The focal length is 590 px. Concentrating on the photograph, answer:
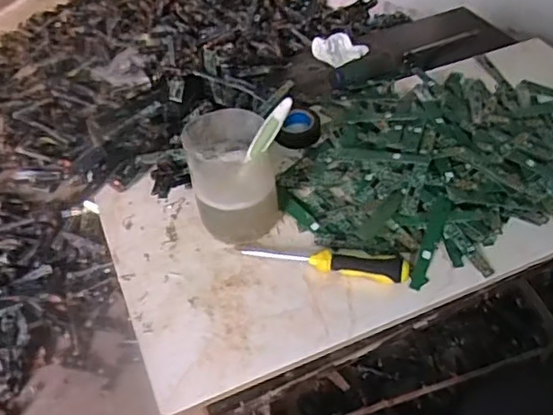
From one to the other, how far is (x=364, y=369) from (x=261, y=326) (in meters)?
0.477

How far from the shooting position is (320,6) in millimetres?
1435

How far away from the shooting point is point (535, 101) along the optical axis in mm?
650

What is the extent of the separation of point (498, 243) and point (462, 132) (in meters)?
0.118

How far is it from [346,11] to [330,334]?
1.110m

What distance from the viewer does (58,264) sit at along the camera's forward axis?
3.366 ft

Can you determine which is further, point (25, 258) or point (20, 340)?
point (25, 258)

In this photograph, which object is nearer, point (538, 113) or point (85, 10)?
point (538, 113)

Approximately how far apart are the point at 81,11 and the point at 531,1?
1.088 m

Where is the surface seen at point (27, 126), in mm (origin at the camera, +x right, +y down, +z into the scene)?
(-537, -175, 1281)

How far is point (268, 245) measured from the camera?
53.7cm

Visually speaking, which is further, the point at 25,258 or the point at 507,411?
the point at 25,258

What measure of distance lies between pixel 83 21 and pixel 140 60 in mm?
210

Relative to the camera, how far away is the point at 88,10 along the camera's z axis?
153.8 centimetres

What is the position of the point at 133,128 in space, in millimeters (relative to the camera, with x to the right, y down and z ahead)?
(-153, -84, 637)

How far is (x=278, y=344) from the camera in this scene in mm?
465

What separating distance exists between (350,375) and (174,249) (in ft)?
1.545

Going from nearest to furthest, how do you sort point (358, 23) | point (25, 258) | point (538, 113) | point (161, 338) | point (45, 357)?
point (161, 338)
point (538, 113)
point (45, 357)
point (25, 258)
point (358, 23)

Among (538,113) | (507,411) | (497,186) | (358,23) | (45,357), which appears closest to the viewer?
(507,411)

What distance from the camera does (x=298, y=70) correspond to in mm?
743

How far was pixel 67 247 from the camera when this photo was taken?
3.412 ft

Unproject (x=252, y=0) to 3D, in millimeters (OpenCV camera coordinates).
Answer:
(-60, -520, 1481)

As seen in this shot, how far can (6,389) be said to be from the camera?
34.67 inches
